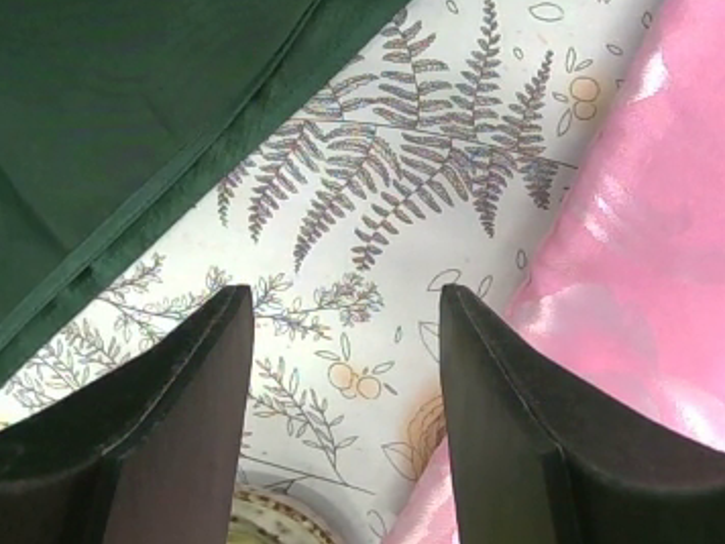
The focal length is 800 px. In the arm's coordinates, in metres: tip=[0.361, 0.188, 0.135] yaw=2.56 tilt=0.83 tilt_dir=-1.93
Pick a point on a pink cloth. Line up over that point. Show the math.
Pink cloth: at (719, 274)
Spot straight below the gripper: (432, 236)
Offset right in the image: about 0.086 m
Offset up in the image: about -0.008 m
Image right, in the arm's axes = (cos(yaw), sin(yaw)) = (cos(2.56), sin(2.56)) = (-0.836, 0.549)
Image up, in the arm's axes = (-sin(yaw), cos(yaw)) = (-0.549, -0.836)
Move = offset right * image right + offset up * image up = 0.086 * (-0.836, 0.549) + (-0.008) * (-0.549, -0.836) = (-0.068, 0.054) m
Goal = tip + move = (0.361, 0.188) + (-0.068, 0.054) = (0.293, 0.242) m
Distance to move = sqrt((-0.068)^2 + 0.054^2) = 0.087 m
Lined up before the move (within 0.02 m)? 0.087 >= 0.02, so no
